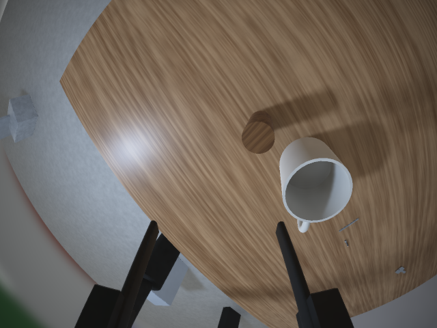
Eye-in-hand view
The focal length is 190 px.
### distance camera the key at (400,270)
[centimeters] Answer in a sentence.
From the lens, the key at (400,270) is about 26.6 cm away.

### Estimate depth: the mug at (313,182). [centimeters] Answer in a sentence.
In this image, the depth of the mug at (313,182) is roughly 24.8 cm.

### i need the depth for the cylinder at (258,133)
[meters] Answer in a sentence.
The camera sees the cylinder at (258,133) at a depth of 0.170 m.

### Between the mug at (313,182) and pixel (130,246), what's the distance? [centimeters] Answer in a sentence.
Measured in 3D, the distance from the mug at (313,182) to pixel (130,246) is 222.7 cm.

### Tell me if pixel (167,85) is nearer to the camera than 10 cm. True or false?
false

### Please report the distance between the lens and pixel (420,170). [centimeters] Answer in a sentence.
Relative to the camera, pixel (420,170) sits at a depth of 19.3 cm.

